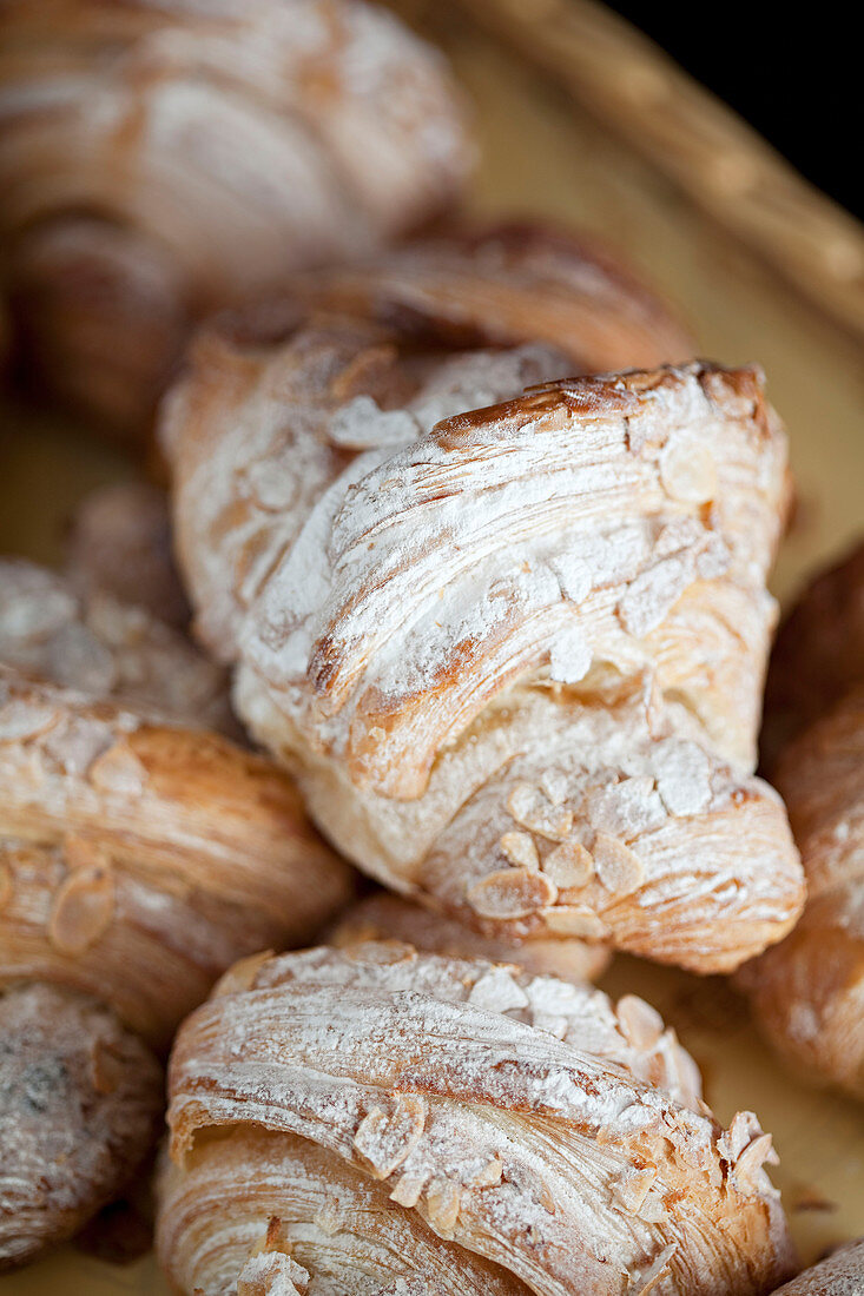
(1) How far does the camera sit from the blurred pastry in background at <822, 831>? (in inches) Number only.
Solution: 11.7
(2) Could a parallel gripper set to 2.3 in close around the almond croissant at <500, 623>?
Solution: no
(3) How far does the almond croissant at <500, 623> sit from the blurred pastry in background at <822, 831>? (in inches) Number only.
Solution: 2.8
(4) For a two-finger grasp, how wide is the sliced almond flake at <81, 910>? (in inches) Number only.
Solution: 0.4
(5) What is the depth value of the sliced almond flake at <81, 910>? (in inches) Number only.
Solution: 11.4
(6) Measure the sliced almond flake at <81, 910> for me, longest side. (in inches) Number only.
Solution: 0.6
